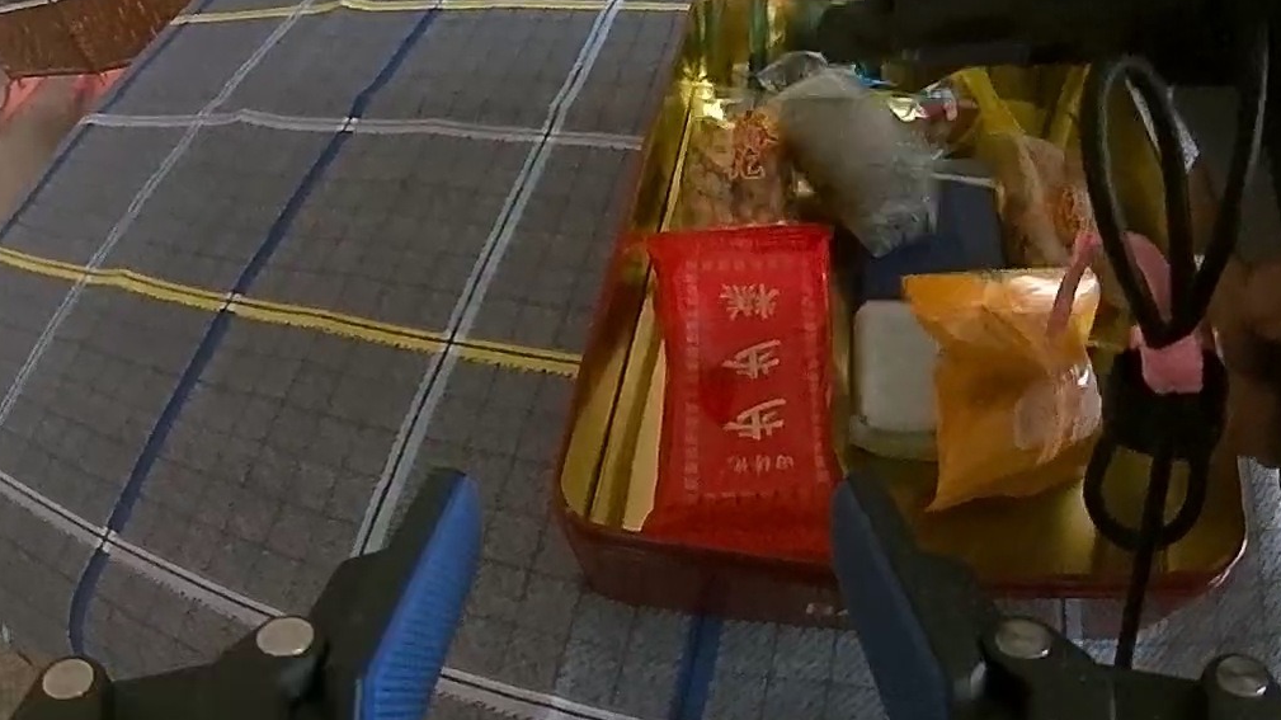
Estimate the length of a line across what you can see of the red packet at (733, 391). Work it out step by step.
Real size ≈ 4.7 cm
Edges: (666, 391), (830, 393)
Apparent size = √((830 - 666)² + (393 - 391)²) = 164 px
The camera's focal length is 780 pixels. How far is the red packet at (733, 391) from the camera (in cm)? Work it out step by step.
Distance = focal length × real size / apparent size = 780 × 4.7 / 164 = 22.4 cm
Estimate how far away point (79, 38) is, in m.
1.496
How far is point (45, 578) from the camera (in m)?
0.207
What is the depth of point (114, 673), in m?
0.187
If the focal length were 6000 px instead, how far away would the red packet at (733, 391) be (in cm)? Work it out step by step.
Distance = focal length × real size / apparent size = 6000 × 4.7 / 164 = 172.0 cm
